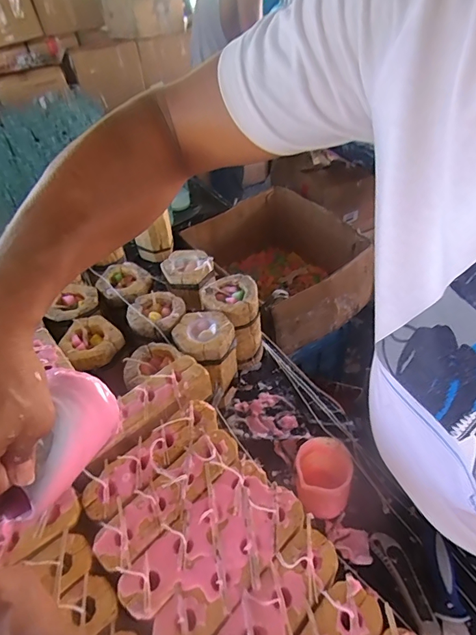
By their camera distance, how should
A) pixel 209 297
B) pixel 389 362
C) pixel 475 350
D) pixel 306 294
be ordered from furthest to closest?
pixel 306 294, pixel 209 297, pixel 389 362, pixel 475 350

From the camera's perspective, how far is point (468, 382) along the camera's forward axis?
273 mm

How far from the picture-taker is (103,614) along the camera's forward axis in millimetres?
339

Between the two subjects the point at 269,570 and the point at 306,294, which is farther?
the point at 306,294

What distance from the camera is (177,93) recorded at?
0.344m

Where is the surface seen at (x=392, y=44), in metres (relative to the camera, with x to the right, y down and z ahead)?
(0.085, -0.150, 0.224)

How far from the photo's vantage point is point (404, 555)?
535 mm

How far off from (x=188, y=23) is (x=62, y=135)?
124.2 cm

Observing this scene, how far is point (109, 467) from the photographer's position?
0.427 metres

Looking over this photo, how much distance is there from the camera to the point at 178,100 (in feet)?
1.109

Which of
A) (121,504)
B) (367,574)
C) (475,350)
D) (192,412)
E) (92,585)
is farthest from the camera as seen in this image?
(367,574)

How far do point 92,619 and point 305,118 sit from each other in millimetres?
430

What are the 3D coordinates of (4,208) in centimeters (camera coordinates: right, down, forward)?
(-63.1, -29.4, 110.6)

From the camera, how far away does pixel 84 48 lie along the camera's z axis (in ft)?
6.591

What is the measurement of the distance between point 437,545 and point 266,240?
3.221ft

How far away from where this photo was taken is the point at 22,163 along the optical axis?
50.62 inches

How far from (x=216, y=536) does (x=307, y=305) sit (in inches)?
26.66

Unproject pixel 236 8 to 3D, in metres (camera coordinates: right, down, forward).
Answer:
(-0.006, -1.136, 1.505)

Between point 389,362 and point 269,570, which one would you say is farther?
point 269,570

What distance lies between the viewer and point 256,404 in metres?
0.721

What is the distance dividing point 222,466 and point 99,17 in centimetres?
244.8

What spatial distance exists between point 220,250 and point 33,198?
0.950 metres

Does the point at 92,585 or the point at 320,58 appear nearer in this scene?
the point at 320,58
